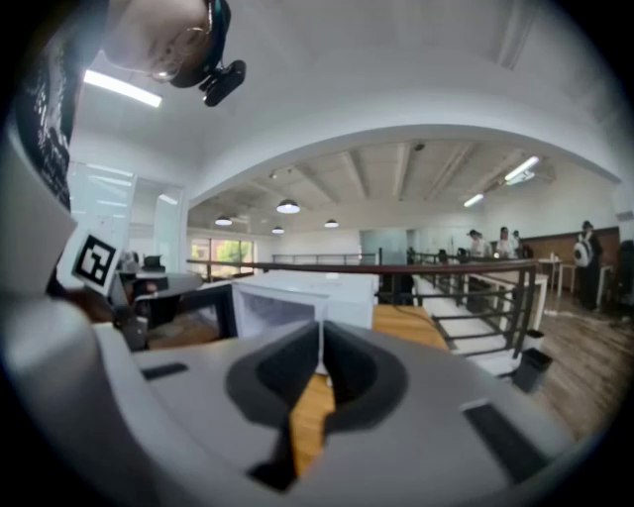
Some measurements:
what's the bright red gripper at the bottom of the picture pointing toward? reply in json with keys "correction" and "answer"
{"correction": "the gripper isn't red, it's grey with black fingers", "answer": "a white box-like object"}
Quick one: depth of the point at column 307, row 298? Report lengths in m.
0.35 meters
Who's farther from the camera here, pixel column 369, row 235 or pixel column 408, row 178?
pixel column 369, row 235
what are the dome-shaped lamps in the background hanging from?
the ceiling
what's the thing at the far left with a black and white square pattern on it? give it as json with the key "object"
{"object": "a white tag with a printed square marker"}
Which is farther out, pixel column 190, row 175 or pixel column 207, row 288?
pixel column 190, row 175
